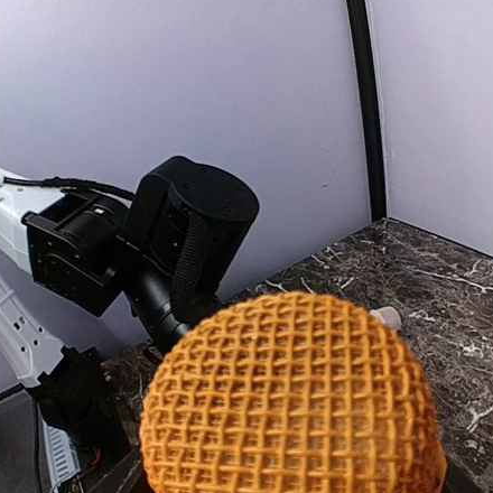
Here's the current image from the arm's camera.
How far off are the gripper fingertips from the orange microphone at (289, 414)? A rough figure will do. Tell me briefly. It measures 4 cm.
